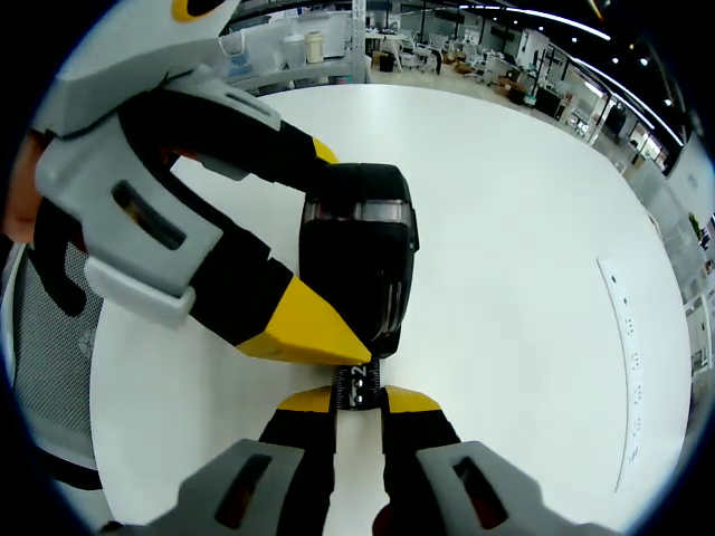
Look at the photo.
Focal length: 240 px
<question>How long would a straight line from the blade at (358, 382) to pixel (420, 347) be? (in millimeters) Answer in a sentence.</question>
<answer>The direct distance between the blade at (358, 382) and pixel (420, 347) works out to 47 mm.</answer>
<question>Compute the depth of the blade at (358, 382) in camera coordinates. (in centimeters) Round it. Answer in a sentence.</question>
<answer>The camera is separated from the blade at (358, 382) by 11 cm.</answer>
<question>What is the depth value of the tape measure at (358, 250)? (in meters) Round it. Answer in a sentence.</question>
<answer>From the lens, the tape measure at (358, 250) is about 0.08 m away.</answer>
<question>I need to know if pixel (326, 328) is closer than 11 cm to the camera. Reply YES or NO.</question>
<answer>YES</answer>
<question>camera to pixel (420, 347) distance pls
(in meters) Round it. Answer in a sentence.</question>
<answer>The depth of pixel (420, 347) is 0.14 m.</answer>
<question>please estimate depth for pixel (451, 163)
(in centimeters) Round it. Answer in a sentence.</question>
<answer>The depth of pixel (451, 163) is 23 cm.</answer>
